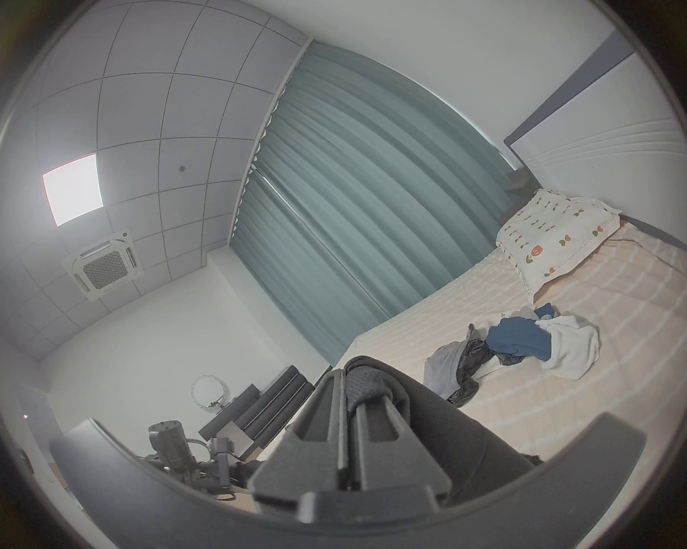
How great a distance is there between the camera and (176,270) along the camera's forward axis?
2441 mm

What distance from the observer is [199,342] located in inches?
92.17

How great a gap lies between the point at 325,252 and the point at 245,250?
171.9cm

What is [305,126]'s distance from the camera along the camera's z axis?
1549mm

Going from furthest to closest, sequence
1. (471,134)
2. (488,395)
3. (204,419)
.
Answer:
(204,419)
(471,134)
(488,395)

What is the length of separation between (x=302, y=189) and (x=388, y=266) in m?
1.221

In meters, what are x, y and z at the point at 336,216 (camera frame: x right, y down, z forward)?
(-0.056, -0.584, 1.799)

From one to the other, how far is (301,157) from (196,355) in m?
3.074

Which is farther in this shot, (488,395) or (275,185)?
(275,185)

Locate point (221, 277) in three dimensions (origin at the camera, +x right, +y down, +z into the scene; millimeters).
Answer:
(-2051, 37, 2803)

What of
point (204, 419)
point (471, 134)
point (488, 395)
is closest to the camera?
point (488, 395)

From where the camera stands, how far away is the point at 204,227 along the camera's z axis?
7.678 ft

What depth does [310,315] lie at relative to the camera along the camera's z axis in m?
2.672

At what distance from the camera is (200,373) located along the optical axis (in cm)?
210.7

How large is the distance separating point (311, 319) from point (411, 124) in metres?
2.607

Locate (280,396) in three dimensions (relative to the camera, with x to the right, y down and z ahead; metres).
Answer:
(-0.891, 1.737, 2.290)

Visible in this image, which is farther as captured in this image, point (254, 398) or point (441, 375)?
point (254, 398)

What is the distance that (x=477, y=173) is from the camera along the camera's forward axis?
3.492 feet

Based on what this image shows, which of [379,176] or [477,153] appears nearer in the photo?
[477,153]

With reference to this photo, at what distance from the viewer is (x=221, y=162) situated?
1.737 metres

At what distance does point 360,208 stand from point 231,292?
247.2 centimetres

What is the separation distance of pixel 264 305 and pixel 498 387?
122.60 inches

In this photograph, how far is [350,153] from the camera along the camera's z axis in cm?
147.5
